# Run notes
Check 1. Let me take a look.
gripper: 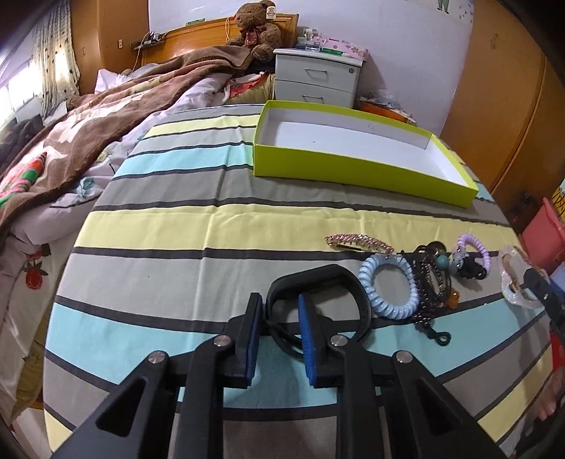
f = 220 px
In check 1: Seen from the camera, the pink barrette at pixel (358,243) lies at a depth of 154 millimeters.
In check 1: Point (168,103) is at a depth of 500 millimeters.
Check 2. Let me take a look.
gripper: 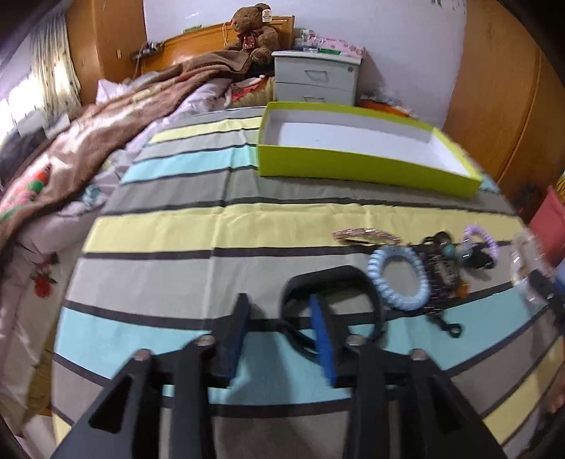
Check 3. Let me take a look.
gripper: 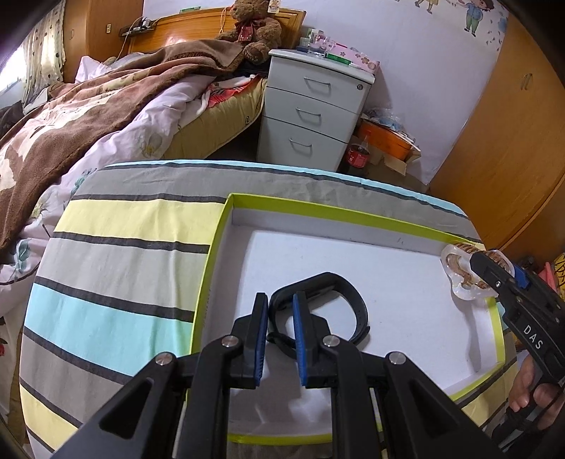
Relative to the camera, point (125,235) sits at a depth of 149 millimeters.
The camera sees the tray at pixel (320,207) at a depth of 159 millimeters.
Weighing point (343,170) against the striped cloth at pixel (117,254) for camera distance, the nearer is the striped cloth at pixel (117,254).
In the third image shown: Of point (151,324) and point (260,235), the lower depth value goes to point (151,324).
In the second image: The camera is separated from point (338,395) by 94 millimeters.
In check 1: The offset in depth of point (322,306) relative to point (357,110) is -869 millimeters.
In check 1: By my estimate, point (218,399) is 53 millimeters from the camera.
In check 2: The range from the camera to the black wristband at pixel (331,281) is 125 millimeters.
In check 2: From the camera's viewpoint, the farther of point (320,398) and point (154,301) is point (154,301).
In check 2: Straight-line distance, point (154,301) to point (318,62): 1038 millimeters.
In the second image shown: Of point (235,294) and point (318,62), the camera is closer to point (235,294).
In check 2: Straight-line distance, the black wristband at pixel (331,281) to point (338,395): 67 millimeters.
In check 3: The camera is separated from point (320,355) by 74 millimeters.
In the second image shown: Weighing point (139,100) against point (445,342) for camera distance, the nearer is point (445,342).
